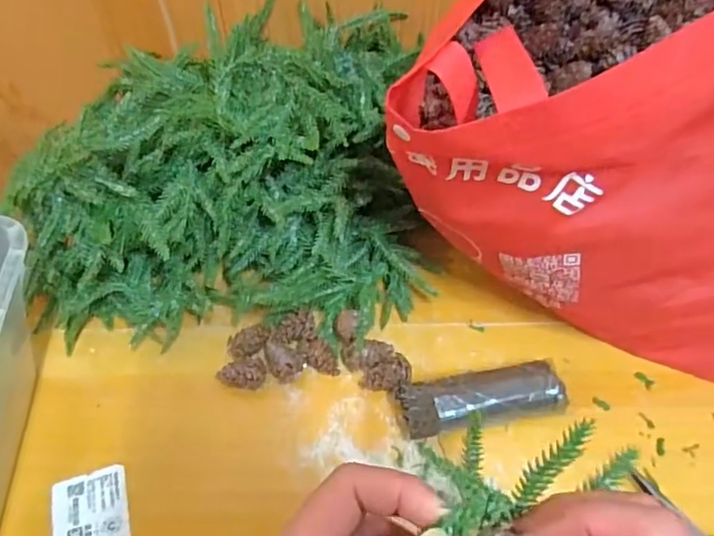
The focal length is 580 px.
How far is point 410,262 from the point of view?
0.476 m

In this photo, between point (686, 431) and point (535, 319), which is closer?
point (686, 431)

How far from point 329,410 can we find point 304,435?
0.084 ft

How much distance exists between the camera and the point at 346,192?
0.457m

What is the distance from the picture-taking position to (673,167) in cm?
33.1

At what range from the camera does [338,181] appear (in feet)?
1.473

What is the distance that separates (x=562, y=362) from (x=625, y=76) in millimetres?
227

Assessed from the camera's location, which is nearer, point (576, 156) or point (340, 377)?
point (576, 156)

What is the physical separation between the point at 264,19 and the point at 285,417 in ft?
1.296

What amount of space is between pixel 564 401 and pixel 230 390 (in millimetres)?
236

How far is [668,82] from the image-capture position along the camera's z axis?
0.975 ft

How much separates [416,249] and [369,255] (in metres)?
0.043

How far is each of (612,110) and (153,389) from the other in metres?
0.354

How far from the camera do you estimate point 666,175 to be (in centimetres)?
33.2

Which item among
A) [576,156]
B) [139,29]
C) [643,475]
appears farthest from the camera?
[139,29]

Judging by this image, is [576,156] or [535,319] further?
[535,319]

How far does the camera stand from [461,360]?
448 mm

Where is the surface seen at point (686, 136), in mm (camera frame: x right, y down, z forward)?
(173, -70, 321)

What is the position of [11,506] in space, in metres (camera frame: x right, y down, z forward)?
(-0.230, 0.159, 0.375)

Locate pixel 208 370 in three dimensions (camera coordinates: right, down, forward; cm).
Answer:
(-11.5, 7.9, 44.3)

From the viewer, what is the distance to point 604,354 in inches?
17.84

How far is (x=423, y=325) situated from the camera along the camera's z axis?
1.510 feet

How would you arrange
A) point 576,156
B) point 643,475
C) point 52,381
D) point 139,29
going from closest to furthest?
1. point 576,156
2. point 643,475
3. point 52,381
4. point 139,29
